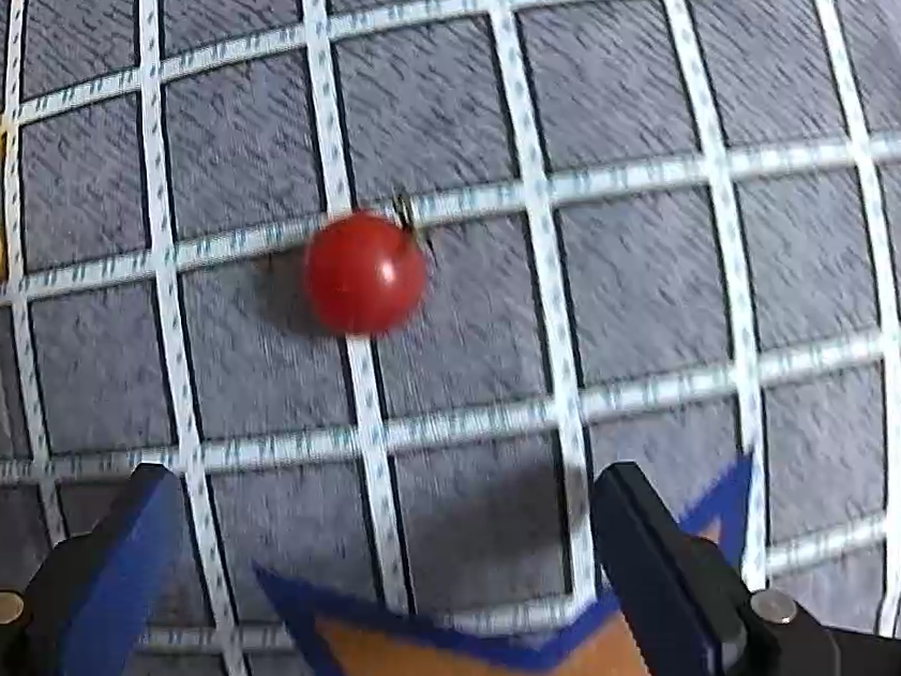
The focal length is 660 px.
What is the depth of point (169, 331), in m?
0.14
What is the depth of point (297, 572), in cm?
13.6
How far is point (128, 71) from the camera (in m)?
0.15
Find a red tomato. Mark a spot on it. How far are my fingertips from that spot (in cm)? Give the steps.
Where the fingertips would meet: pixel (391, 483), depth ~ 12.9 cm
Red tomato: pixel (361, 260), depth ~ 12.3 cm
Forward = object depth - fingertip depth = 12.3 - 12.9 = -0.6 cm
Right of the fingertips ~ -0.6 cm
Down from the fingertips ~ -4.4 cm
Distance = sqrt(forward**2 + right**2 + down**2) = sqrt((-0.6)**2 + (-0.6)**2 + (-4.4)**2) = 4.5 cm
